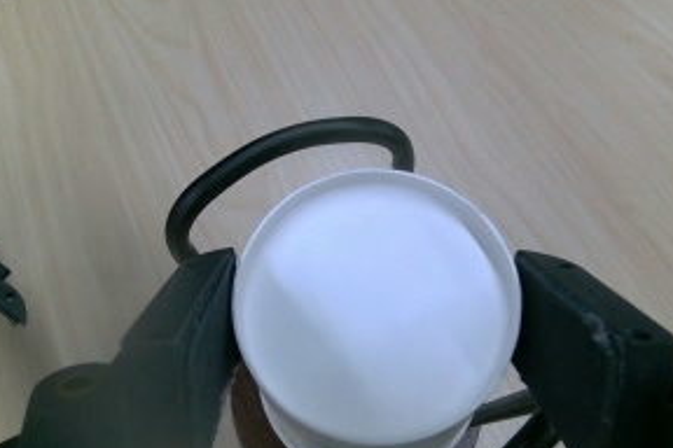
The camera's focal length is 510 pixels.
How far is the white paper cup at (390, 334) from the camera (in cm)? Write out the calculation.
Actual size ≈ 4.5 cm
Edges: (250, 240), (482, 397)
Apparent size = √((482 − 250)² + (397 − 240)²) = 280 px
Distance = focal length × actual size / apparent size = 510 × 4.5 / 280 = 8.2 cm
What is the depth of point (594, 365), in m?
0.07
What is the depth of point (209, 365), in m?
0.08
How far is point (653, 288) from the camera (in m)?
0.23
